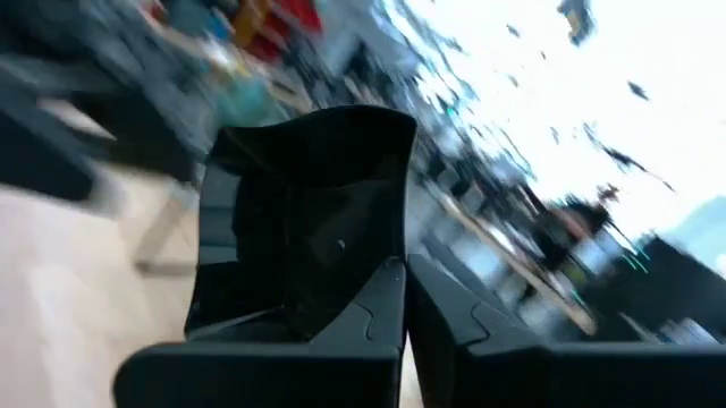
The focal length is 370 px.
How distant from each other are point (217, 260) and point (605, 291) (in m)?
2.959

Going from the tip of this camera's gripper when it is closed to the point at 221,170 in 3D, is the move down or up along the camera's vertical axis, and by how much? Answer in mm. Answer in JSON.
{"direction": "up", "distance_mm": 35}

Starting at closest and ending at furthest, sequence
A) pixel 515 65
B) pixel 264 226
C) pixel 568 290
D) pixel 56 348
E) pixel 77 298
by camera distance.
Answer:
pixel 264 226, pixel 56 348, pixel 77 298, pixel 568 290, pixel 515 65

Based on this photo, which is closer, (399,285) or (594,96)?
(399,285)

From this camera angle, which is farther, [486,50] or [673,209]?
[486,50]

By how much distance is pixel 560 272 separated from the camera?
109.29 inches

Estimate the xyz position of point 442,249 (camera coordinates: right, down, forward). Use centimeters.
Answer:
(65.6, 36.4, 306.9)

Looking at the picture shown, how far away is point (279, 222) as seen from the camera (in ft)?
0.541

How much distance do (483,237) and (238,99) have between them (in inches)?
100.64

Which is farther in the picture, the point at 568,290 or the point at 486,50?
the point at 486,50

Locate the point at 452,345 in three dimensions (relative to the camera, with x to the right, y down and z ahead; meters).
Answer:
(0.015, 0.024, 0.063)

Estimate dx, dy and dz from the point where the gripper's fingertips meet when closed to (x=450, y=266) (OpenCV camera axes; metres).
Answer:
(0.684, 0.469, 2.838)

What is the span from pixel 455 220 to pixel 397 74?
6.478ft

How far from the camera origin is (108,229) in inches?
17.98

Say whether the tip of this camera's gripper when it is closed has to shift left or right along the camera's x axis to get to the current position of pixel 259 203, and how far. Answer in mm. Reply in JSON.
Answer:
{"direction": "left", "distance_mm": 58}

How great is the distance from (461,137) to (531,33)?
120.1 centimetres

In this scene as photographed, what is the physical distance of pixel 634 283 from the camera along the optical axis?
241.5 cm

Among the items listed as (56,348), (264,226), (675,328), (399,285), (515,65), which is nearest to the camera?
(399,285)

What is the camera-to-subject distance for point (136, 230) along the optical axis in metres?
0.485

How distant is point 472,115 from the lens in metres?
3.681

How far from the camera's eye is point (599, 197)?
2980 mm

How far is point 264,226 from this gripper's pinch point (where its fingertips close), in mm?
79

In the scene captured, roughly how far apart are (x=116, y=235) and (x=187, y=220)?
0.402 feet

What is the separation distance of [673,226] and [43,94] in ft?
11.726

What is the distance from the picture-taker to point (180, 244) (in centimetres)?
51.8

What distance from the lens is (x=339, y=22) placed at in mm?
4344

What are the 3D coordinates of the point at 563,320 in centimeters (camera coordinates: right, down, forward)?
(134.3, 77.0, 245.8)
